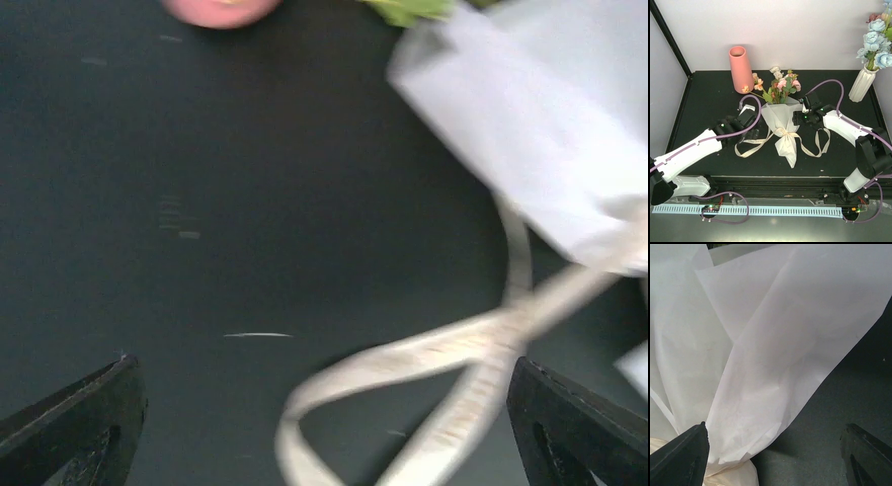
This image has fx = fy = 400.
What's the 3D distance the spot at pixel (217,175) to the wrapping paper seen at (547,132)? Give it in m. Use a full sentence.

The real-world distance between the spot at pixel (217,175) and the wrapping paper seen at (547,132) is approximately 0.243 m.

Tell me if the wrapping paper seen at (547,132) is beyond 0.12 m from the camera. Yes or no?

yes

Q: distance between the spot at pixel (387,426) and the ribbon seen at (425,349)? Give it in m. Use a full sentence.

The distance from the spot at pixel (387,426) to the ribbon seen at (425,349) is 0.056 m.

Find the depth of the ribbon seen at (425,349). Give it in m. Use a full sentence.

The camera sees the ribbon seen at (425,349) at a depth of 0.261 m.

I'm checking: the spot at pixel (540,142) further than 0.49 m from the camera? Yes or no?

no

